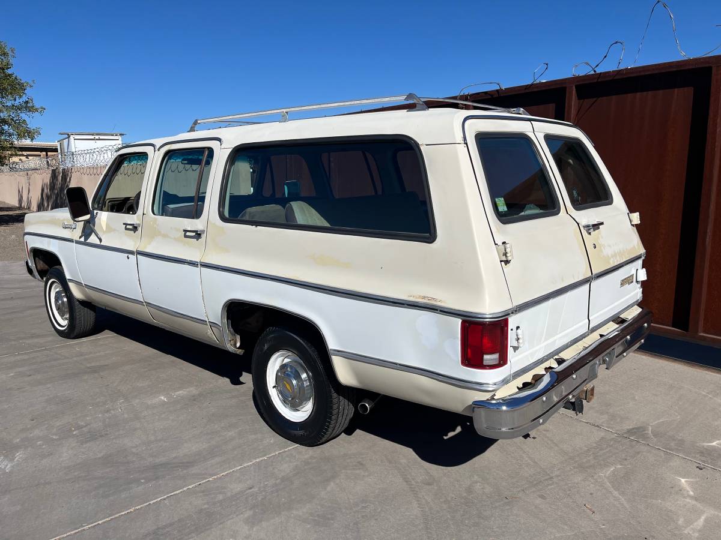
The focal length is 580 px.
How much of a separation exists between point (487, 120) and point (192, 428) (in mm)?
2831

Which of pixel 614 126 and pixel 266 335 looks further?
pixel 614 126

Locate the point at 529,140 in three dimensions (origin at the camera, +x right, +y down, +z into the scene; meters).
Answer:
(1.02, -0.79, 3.51)

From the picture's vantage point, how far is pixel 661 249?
17.8 ft

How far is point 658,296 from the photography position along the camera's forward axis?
5.48 m

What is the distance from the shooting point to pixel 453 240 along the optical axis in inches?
108

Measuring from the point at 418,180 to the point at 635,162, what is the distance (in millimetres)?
2771

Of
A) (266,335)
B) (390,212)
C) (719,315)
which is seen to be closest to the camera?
(390,212)

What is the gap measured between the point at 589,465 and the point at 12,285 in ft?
30.7

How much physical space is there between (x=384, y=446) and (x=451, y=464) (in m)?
0.46

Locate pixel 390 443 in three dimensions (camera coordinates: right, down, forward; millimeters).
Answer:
(200, 1145, 3826)

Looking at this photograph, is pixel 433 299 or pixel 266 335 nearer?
pixel 433 299

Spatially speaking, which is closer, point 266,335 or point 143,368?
point 266,335

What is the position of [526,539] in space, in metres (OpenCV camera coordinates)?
(0.81, 1.32, 2.83)

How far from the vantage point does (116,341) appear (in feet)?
20.0

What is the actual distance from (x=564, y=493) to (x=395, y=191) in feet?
7.24

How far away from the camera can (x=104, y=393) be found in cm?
469

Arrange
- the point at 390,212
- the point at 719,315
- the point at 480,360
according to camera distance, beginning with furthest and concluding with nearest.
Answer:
the point at 719,315, the point at 390,212, the point at 480,360

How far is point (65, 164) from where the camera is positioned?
20.2 meters

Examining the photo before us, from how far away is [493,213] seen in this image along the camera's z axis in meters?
2.83

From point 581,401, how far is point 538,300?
786 millimetres

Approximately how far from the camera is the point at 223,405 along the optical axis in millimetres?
4445

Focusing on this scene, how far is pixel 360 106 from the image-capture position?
11.7 ft
